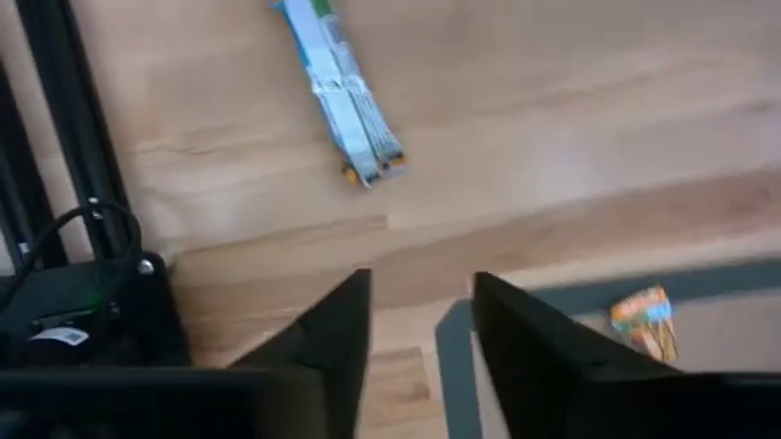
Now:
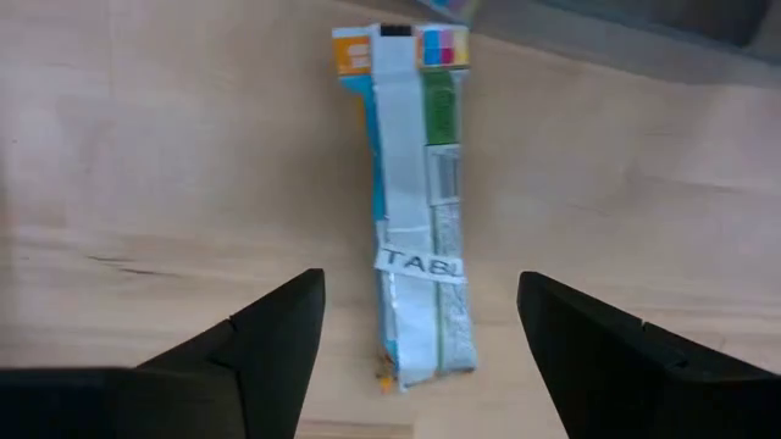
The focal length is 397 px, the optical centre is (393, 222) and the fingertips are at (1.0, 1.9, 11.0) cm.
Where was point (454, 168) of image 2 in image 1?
[335, 26]
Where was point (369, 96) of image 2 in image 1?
[281, 5]
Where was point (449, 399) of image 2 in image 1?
[401, 187]
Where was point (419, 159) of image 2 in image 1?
[316, 27]
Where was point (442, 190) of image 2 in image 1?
[334, 39]
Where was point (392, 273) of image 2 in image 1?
[323, 94]
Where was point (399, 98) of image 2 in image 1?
out of view
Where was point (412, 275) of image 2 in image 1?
[335, 92]
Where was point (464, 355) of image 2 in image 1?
[387, 139]
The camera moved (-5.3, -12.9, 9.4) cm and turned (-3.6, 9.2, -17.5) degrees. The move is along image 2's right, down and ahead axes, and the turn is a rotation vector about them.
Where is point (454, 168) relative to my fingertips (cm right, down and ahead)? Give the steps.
Same point in image 1: (335, 26)
Lens distortion: small
Without the rotation = (335, 26) rotated by (3.6, -9.2, 17.5) degrees = (336, -30)
Shift in y = -30 - 168 = -198 px
Pixels from centre = -30 - 222 = -252 px
Depth = (focal length × move down - pixels from centre × move ahead) / shift = (397 × (-12.9) - (-252) × 9.4) / (-198) = (-5121.3 - (-2368.8)) / (-198) = -2752.5 / (-198) = 13.9 cm
Right of the camera = (x - centre x) × depth / focal length = (454 - 393) × 13.9 / 397 = 2.1 cm
Down from the camera = (y - centre y) × depth / focal length = (168 - 222) × 13.9 / 397 = -1.9 cm
Offset = (right, down, depth) - fingertips = (2.1, -1.9, 13.9) - (1.0, 1.9, 11.0) = (1.1, -3.8, 2.9) cm
Would the fingertips close on that exact spot? no
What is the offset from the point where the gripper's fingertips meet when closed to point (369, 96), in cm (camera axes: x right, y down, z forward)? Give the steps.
Same point in image 1: (281, 5)
Lens distortion: small
Without the rotation = (281, 5) rotated by (3.6, -9.2, 17.5) degrees = (286, -76)
Shift in y = -76 - 96 = -172 px
Pixels from centre = -76 - 222 = -298 px
Depth = (focal length × move down - pixels from centre × move ahead) / shift = (397 × (-12.9) - (-298) × 9.4) / (-172) = (-5121.3 - (-2801.2)) / (-172) = -2320.1 / (-172) = 13.5 cm
Right of the camera = (x - centre x) × depth / focal length = (369 - 393) × 13.5 / 397 = -0.8 cm
Down from the camera = (y - centre y) × depth / focal length = (96 - 222) × 13.5 / 397 = -4.3 cm
Offset = (right, down, depth) - fingertips = (-0.8, -4.3, 13.5) - (1.0, 1.9, 11.0) = (-1.8, -6.2, 2.5) cm
Would the fingertips close on that exact spot? no
